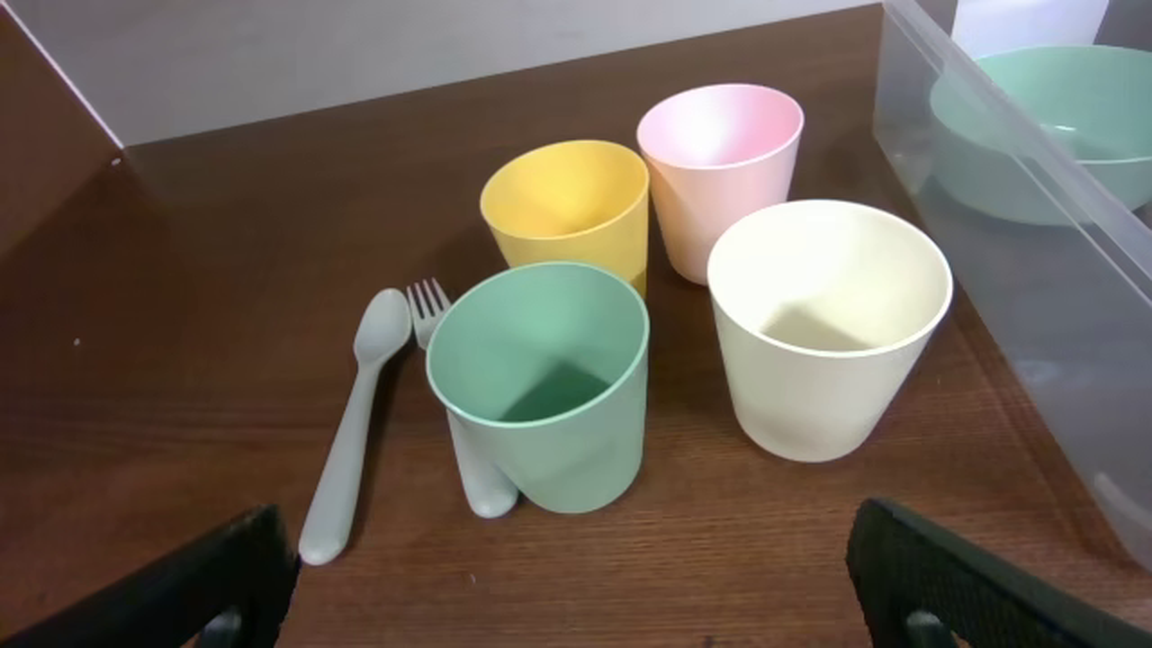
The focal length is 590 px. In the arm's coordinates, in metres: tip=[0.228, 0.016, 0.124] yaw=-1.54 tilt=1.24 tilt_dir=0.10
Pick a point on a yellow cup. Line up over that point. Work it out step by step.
Yellow cup: at (566, 195)
Where the gripper would land: below the image
Gap right in the image ≈ -0.020 m
Gap up in the image ≈ 0.214 m
Image right, in the arm's axes = (cos(yaw), sin(yaw)) = (cos(-1.54), sin(-1.54)) = (0.031, -1.000)
Image up, in the arm's axes = (-sin(yaw), cos(yaw)) = (1.000, 0.031)
Move = gap right × image right + gap up × image up = -0.020 × (0.031, -1.000) + 0.214 × (1.000, 0.031) = (0.213, 0.027) m
New position = tip + move = (0.228, 0.016) + (0.213, 0.027) = (0.441, 0.043) m
Distance to move = √(0.213² + 0.027²) = 0.215 m
Lined up before moving (within 0.02 m)? 0.215 ≥ 0.02, so no
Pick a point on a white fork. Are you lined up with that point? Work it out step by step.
White fork: at (490, 488)
Where the gripper would land: below the image
Gap right in the image ≈ -0.062 m
Gap up in the image ≈ 0.084 m
Image right, in the arm's axes = (cos(yaw), sin(yaw)) = (cos(-1.54), sin(-1.54)) = (0.031, -1.000)
Image up, in the arm's axes = (-sin(yaw), cos(yaw)) = (1.000, 0.031)
Move = gap right × image right + gap up × image up = -0.062 × (0.031, -1.000) + 0.084 × (1.000, 0.031) = (0.082, 0.065) m
New position = tip + move = (0.228, 0.016) + (0.082, 0.065) = (0.310, 0.081) m
Distance to move = √(0.082² + 0.065²) = 0.105 m
Lined up (within 0.02 m)? 0.105 ≥ 0.02, so no
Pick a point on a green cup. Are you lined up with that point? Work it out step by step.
Green cup: at (537, 350)
Where the gripper would land: below the image
Gap right in the image ≈ -0.035 m
Gap up in the image ≈ 0.126 m
Image right, in the arm's axes = (cos(yaw), sin(yaw)) = (cos(-1.54), sin(-1.54)) = (0.031, -1.000)
Image up, in the arm's axes = (-sin(yaw), cos(yaw)) = (1.000, 0.031)
Move = gap right × image right + gap up × image up = -0.035 × (0.031, -1.000) + 0.126 × (1.000, 0.031) = (0.125, 0.039) m
New position = tip + move = (0.228, 0.016) + (0.125, 0.039) = (0.353, 0.055) m
Distance to move = √(0.125² + 0.039²) = 0.131 m
Lined up (within 0.02 m)? 0.131 ≥ 0.02, so no
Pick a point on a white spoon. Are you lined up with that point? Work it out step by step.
White spoon: at (386, 324)
Where the gripper would land: below the image
Gap right in the image ≈ -0.134 m
Gap up in the image ≈ 0.190 m
Image right, in the arm's axes = (cos(yaw), sin(yaw)) = (cos(-1.54), sin(-1.54)) = (0.031, -1.000)
Image up, in the arm's axes = (-sin(yaw), cos(yaw)) = (1.000, 0.031)
Move = gap right × image right + gap up × image up = -0.134 × (0.031, -1.000) + 0.190 × (1.000, 0.031) = (0.186, 0.140) m
New position = tip + move = (0.228, 0.016) + (0.186, 0.140) = (0.414, 0.156) m
Distance to move = √(0.186² + 0.140²) = 0.233 m
Lined up (within 0.02 m)? 0.233 ≥ 0.02, so no
